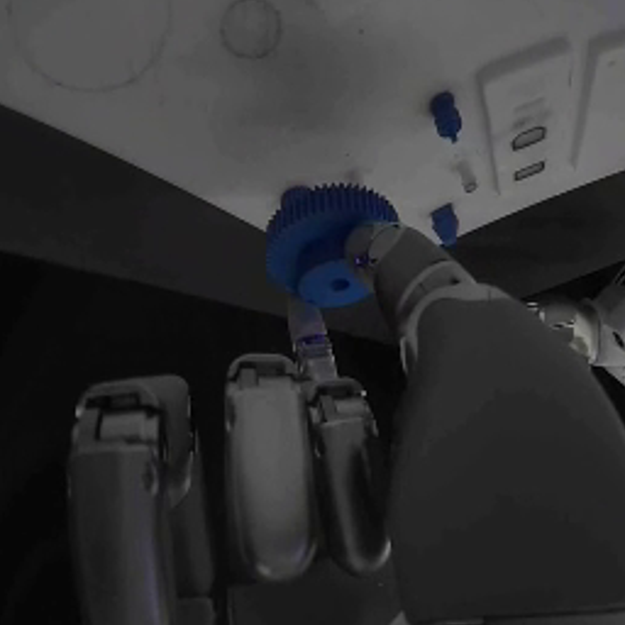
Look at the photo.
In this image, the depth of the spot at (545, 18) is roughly four inches.
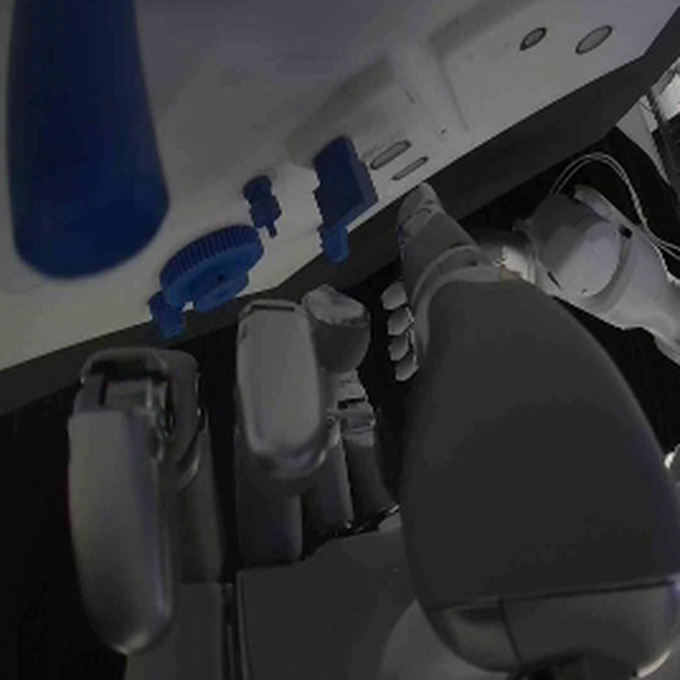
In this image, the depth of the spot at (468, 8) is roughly four inches.
